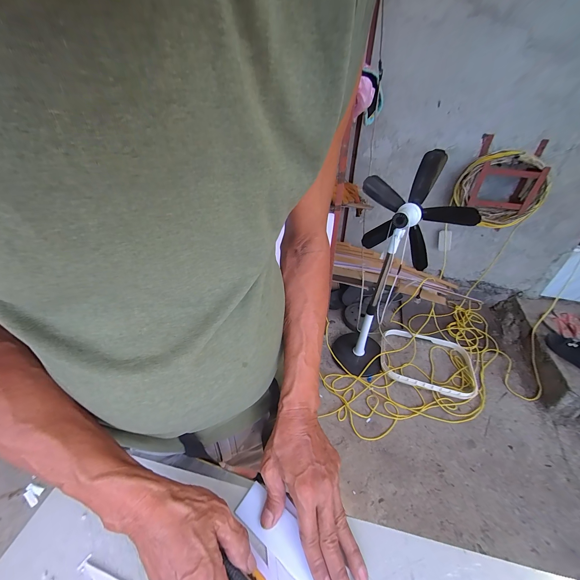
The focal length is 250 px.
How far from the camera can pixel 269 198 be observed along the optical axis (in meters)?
0.200

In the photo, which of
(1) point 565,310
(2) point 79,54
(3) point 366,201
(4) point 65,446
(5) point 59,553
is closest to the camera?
(2) point 79,54

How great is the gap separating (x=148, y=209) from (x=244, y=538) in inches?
12.52

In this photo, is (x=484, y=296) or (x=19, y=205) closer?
(x=19, y=205)

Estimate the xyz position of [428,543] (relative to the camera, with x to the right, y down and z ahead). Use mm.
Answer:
(156, 287, 284)

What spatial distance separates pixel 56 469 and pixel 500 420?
1496 millimetres

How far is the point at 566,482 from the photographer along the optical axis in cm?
95.7

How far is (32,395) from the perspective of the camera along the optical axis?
23.7 centimetres

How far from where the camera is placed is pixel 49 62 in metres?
0.107

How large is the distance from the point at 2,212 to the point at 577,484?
5.532ft

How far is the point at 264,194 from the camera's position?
7.63 inches

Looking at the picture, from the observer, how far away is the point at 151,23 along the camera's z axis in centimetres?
11.6

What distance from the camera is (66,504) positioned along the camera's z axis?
1.028 feet

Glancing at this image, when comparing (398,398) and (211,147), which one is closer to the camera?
(211,147)

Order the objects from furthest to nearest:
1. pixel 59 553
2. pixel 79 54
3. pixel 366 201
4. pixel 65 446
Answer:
1. pixel 366 201
2. pixel 59 553
3. pixel 65 446
4. pixel 79 54

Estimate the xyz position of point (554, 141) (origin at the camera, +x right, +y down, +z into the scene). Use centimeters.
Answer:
(103.4, -57.9, 98.0)

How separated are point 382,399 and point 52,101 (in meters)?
1.351

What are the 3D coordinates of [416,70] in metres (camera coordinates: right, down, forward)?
(0.554, -0.961, 1.098)

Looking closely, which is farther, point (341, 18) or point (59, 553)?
point (59, 553)

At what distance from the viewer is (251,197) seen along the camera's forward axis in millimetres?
191

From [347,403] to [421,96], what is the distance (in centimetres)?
141.6

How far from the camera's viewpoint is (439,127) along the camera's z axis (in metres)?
1.100

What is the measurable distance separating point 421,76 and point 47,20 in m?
1.452
